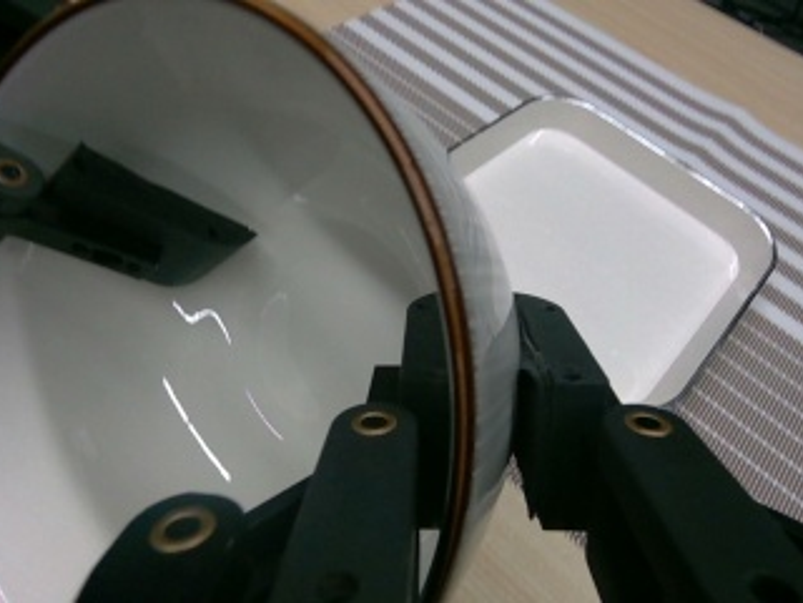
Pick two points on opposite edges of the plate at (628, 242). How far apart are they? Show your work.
Actual size ≈ 15.5 cm
Opposite edges: (504, 118), (718, 338)
Size in pixels = √((718 - 504)² + (338 - 118)²) = 307 px
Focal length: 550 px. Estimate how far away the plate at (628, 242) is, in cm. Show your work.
Depth = focal length × actual size / size in pixels = 550 × 15.5 / 307 = 27.8 cm
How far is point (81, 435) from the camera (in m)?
0.153
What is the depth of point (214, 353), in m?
0.168
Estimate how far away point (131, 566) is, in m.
0.052
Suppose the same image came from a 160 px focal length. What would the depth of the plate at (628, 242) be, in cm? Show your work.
Depth = focal length × actual size / size in pixels = 160 × 15.5 / 307 = 8.1 cm
